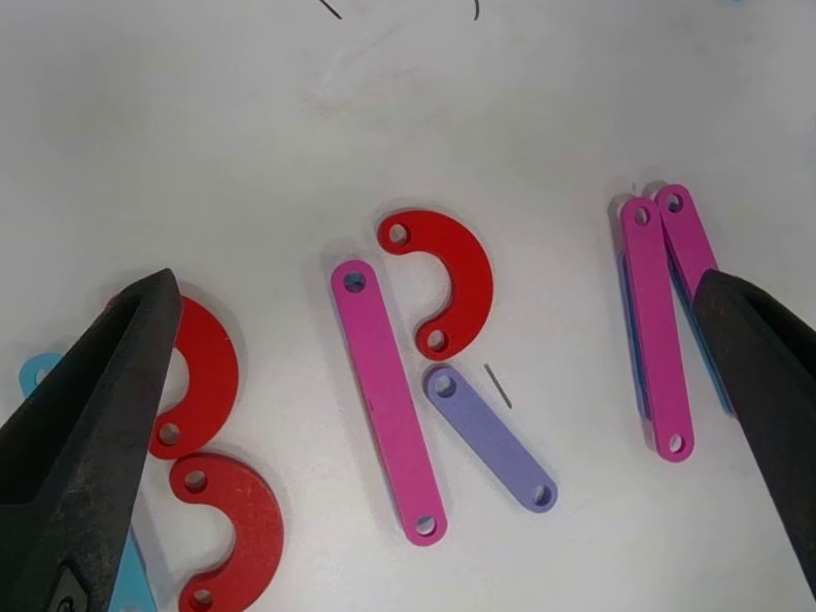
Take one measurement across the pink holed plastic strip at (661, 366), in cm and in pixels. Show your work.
Actual size ~ 13.1 cm
Edges: (637, 197), (675, 462)
Size in the image = sqrt((675 - 637)**2 + (462 - 197)**2) = 268 px
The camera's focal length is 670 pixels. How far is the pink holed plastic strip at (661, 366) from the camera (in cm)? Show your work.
Distance from the camera = focal length * actual size / size in the image = 670 * 13.1 / 268 = 32.8 cm
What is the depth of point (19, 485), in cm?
7.7
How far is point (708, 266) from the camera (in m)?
0.327
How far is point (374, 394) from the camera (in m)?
0.290
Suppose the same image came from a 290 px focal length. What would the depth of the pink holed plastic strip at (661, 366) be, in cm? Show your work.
Distance from the camera = focal length * actual size / size in the image = 290 * 13.1 / 268 = 14.2 cm
